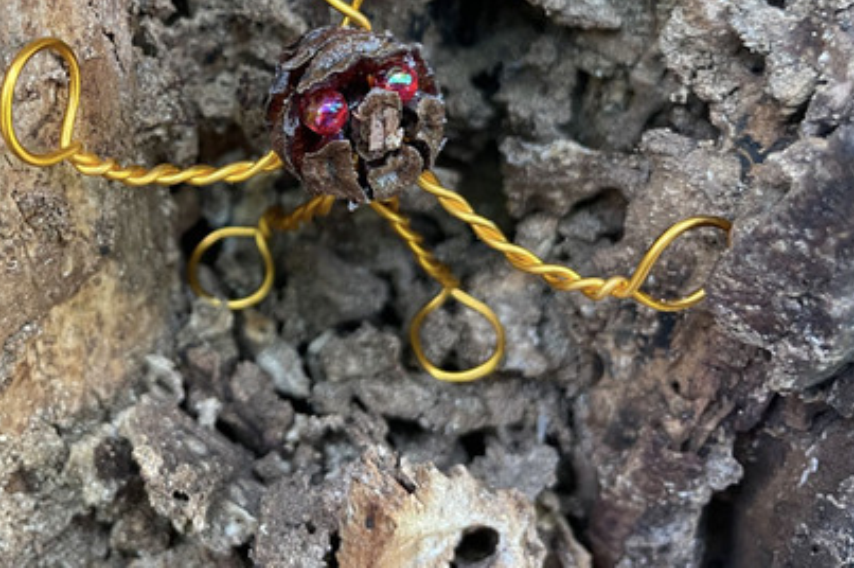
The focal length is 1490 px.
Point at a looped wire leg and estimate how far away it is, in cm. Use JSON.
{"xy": [564, 272], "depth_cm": 15.9}
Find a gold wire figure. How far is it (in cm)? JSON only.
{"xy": [272, 160], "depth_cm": 15.7}
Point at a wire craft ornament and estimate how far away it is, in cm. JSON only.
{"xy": [342, 115], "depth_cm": 15.1}
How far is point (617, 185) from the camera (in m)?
0.168
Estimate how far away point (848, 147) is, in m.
0.147
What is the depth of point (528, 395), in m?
0.178
